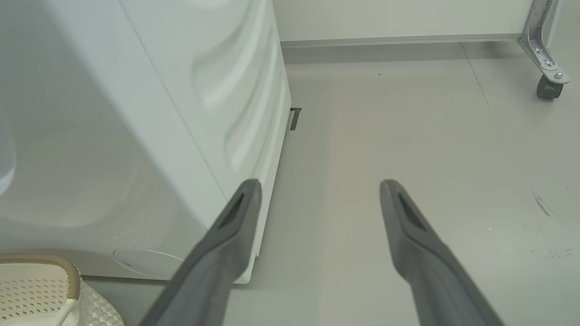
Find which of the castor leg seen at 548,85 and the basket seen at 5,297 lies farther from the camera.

castor leg

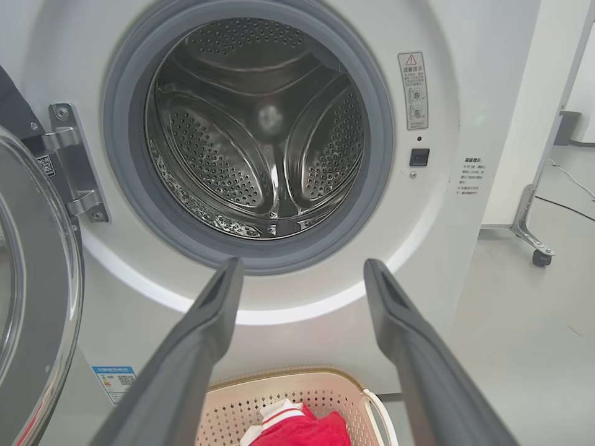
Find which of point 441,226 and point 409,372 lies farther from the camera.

point 441,226

